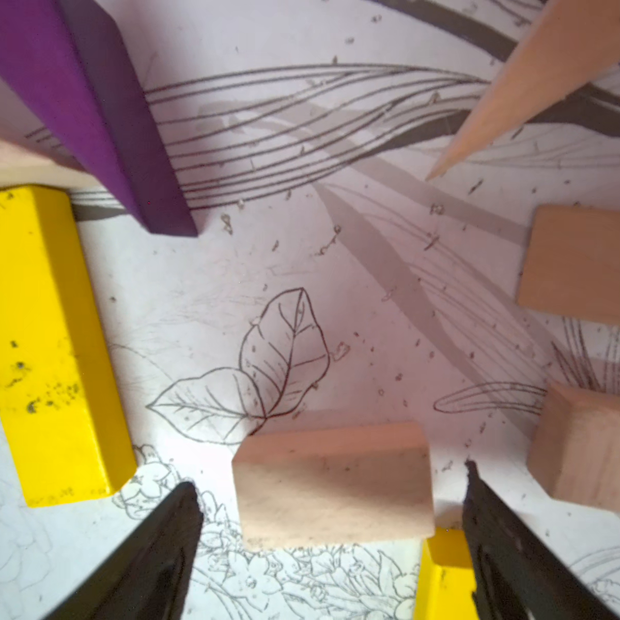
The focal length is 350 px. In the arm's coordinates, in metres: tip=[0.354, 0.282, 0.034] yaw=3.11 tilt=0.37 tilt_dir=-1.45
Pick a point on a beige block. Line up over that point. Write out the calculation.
Beige block: pixel (325, 487)
Spot straight below the gripper: (333, 481)
Error right in the picture ≈ -0.002 m
Error up in the picture ≈ -0.002 m
Picture right, in the arm's axes = (cos(yaw), sin(yaw)) = (cos(3.11), sin(3.11)) = (-1.000, 0.032)
Picture up, in the arm's axes = (-sin(yaw), cos(yaw)) = (-0.032, -1.000)
Move = error right · picture right + error up · picture up = -0.002 · (-1.000, 0.032) + (-0.002) · (-0.032, -1.000) = (0.002, 0.002) m
Target = tip + move = (0.354, 0.282) + (0.002, 0.002) = (0.356, 0.284) m
Distance to move = √(0.002² + 0.002²) = 0.003 m
Already lined up (within 0.02 m)? 0.003 < 0.02, so yes
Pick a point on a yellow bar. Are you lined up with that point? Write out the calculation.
Yellow bar: pixel (12, 237)
Spot straight below the gripper: (333, 481)
Error right in the picture ≈ -0.092 m
Error up in the picture ≈ 0.066 m
Picture right, in the arm's axes = (cos(yaw), sin(yaw)) = (cos(3.11), sin(3.11)) = (-1.000, 0.032)
Picture up, in the arm's axes = (-sin(yaw), cos(yaw)) = (-0.032, -1.000)
Move = error right · picture right + error up · picture up = -0.092 · (-1.000, 0.032) + 0.066 · (-0.032, -1.000) = (0.090, -0.069) m
Target = tip + move = (0.354, 0.282) + (0.090, -0.069) = (0.444, 0.213) m
Distance to move = √(0.090² + (-0.069)²) = 0.113 m
Lined up (within 0.02 m)? 0.113 ≥ 0.02, so no
